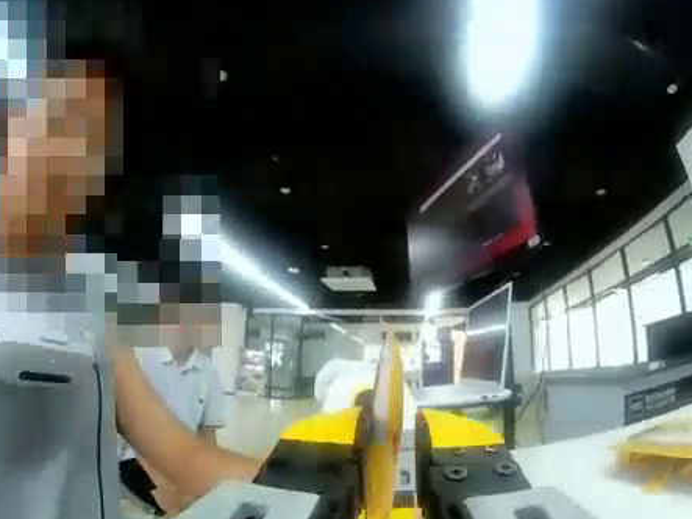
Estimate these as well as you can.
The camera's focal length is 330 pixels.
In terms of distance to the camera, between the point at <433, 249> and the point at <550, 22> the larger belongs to the point at <550, 22>.
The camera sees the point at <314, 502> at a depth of 0.06 m.
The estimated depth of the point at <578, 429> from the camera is 1.70 m.
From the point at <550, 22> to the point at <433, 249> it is 1.73 m.
